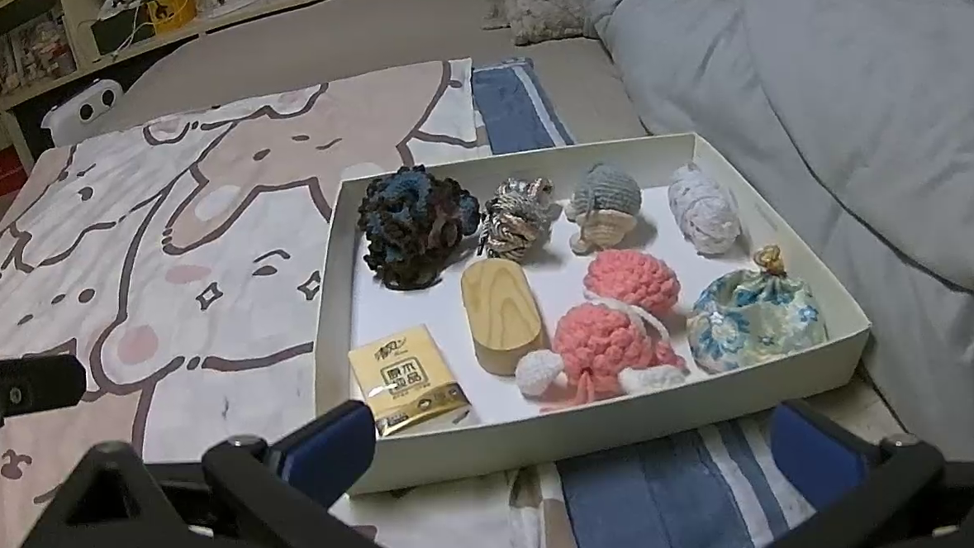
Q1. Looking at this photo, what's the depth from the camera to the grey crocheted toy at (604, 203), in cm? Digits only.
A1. 45.2

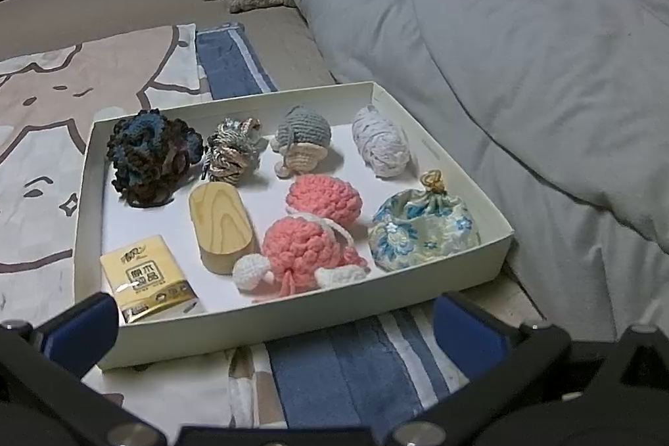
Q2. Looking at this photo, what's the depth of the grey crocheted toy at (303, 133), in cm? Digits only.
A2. 45.5

